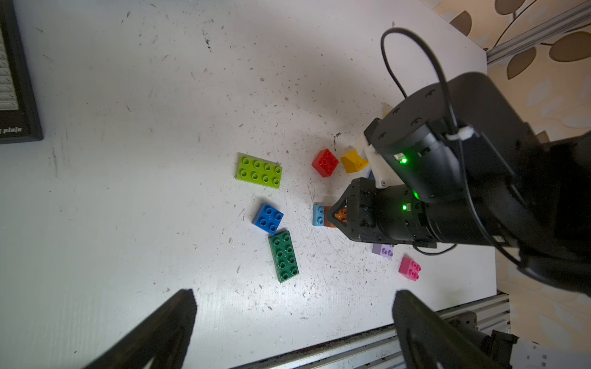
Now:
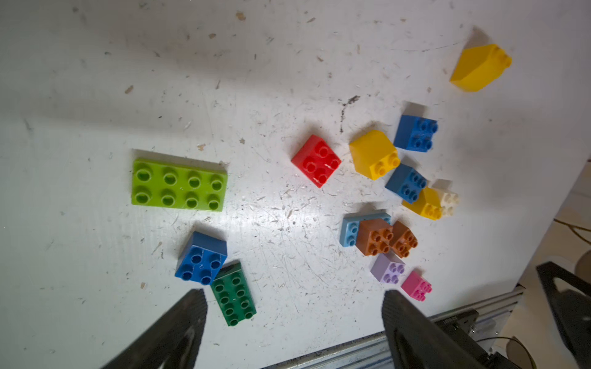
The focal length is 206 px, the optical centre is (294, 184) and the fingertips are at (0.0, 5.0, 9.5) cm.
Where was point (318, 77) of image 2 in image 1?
[320, 123]
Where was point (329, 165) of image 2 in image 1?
[332, 165]
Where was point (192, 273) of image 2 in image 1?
[266, 221]
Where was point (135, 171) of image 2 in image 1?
[241, 161]
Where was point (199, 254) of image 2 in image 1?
[270, 208]
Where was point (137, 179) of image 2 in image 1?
[241, 164]
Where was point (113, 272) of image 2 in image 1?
[215, 227]
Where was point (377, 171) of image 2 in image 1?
[359, 168]
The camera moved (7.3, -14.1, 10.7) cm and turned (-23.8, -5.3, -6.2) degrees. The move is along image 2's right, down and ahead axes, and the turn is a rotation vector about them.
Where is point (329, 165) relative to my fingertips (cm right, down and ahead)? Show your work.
Same point in image 1: (332, 165)
Lens distortion: small
Without the rotation = (332, 165) rotated by (23.8, 5.3, 6.2) degrees = (366, 74)
Parallax in y = 74 - 165 = -91 px
Pixels from centre = 74 - 184 = -110 px
Depth = (focal length * move down - pixels from centre * move ahead) / parallax = (206 * (-14.1) - (-110) * 10.7) / (-91) = (-2904.6 - (-1177)) / (-91) = -1727.6 / (-91) = 19.0 cm
Right of the camera = (x - centre x) * depth / focal length = (329 - 294) * 19.0 / 206 = 3.2 cm
Down from the camera = (y - centre y) * depth / focal length = (165 - 184) * 19.0 / 206 = -1.8 cm
From the fingertips = (right, down, depth) - fingertips = (3.2, -1.8, 19.0) - (0.0, 5.0, 9.5) = (3.2, -6.8, 9.5) cm
Is that point where the fingertips would close? no
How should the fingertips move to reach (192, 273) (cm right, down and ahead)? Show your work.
Same point in image 1: (266, 221)
Lens distortion: small
Without the rotation = (266, 221) rotated by (23.8, 5.3, 6.2) degrees = (286, 132)
Parallax in y = 132 - 273 = -141 px
Pixels from centre = 132 - 184 = -52 px
Depth = (focal length * move down - pixels from centre * move ahead) / parallax = (206 * (-14.1) - (-52) * 10.7) / (-141) = (-2904.6 - (-556.4)) / (-141) = -2348.2 / (-141) = 16.7 cm
Right of the camera: about -8.2 cm
Down from the camera: about 6.7 cm
From the fingertips = (right, down, depth) - fingertips = (-8.2, 6.7, 16.7) - (0.0, 5.0, 9.5) = (-8.2, 1.7, 7.2) cm
Is that point where the fingertips would close? no
